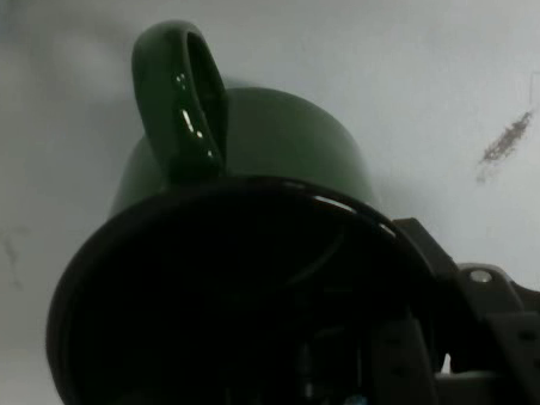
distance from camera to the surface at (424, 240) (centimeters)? 17.1 cm
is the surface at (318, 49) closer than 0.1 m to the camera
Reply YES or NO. NO
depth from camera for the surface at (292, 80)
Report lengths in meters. 0.227 m
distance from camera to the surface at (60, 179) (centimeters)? 23.3 cm
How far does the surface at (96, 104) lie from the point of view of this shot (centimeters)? 22.8 cm
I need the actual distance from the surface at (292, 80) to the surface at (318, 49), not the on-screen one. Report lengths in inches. 0.5 in
